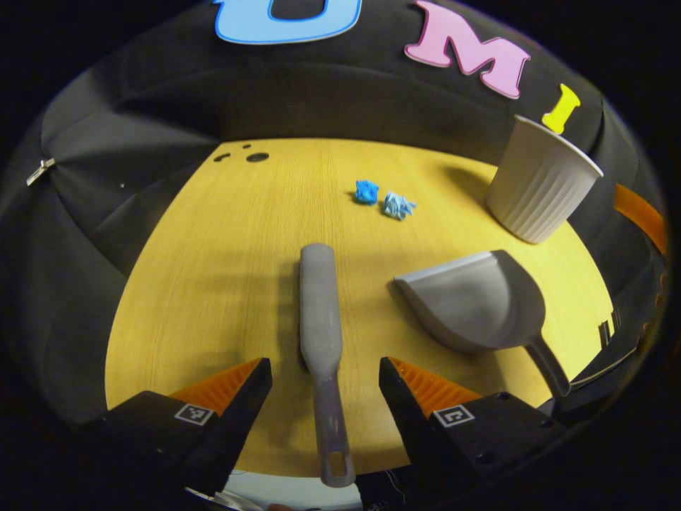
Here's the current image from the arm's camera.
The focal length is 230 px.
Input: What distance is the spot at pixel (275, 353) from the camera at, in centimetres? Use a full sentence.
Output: The distance from the camera to the spot at pixel (275, 353) is 19.4 cm.
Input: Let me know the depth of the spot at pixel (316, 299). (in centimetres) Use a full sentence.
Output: In this image, the depth of the spot at pixel (316, 299) is roughly 19.1 cm.
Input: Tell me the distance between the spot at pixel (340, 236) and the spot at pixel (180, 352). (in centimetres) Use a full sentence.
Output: The vector from the spot at pixel (340, 236) to the spot at pixel (180, 352) has a length of 25.9 cm.
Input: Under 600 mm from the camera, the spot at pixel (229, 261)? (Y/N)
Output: Y.
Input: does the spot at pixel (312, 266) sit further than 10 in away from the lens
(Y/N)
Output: N.
